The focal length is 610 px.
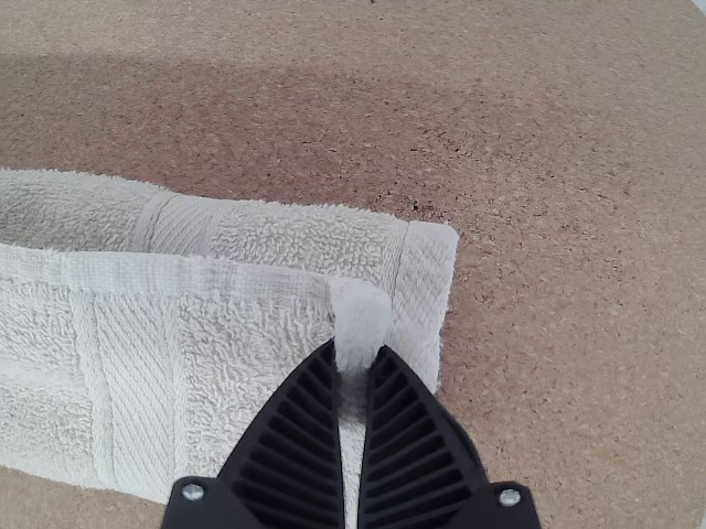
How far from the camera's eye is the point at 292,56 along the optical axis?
20.0 centimetres

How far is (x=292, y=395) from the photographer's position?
0.398 feet

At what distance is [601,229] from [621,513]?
100 mm

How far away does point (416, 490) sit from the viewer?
100mm

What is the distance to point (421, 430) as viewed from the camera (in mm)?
113

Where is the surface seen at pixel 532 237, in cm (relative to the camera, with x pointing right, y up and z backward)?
(5.5, 1.3, -19.1)

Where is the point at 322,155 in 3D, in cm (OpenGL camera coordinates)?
(-1.3, 4.0, -19.5)

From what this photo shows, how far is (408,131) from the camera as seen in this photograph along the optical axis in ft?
0.644

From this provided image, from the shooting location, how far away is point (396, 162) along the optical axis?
0.195 metres

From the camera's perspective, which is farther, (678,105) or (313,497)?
(678,105)

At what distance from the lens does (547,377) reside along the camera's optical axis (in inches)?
7.31

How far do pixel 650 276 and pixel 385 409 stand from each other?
0.120 metres

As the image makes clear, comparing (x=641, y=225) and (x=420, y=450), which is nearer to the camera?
(x=420, y=450)

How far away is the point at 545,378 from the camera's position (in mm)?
186

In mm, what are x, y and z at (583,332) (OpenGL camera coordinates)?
(73, -18, -187)

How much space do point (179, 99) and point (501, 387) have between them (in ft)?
0.481

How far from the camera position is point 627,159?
195 millimetres

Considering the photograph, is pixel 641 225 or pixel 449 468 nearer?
pixel 449 468

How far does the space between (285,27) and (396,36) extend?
40mm

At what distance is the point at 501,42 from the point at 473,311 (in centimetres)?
9.9

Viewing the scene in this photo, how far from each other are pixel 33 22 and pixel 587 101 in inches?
9.09
